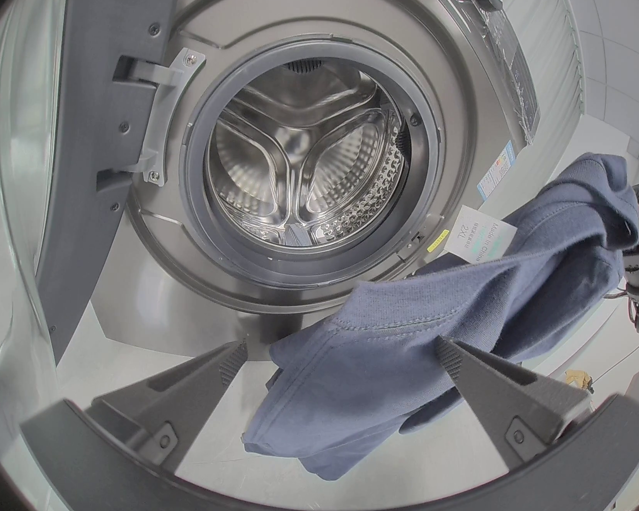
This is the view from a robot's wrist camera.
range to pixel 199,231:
21.6 cm
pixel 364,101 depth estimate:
39.5 cm
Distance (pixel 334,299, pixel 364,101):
45.9 cm
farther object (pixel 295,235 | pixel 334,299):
pixel 295,235
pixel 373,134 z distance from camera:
45.6 cm
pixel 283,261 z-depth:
33.2 cm
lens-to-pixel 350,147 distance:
48.4 cm
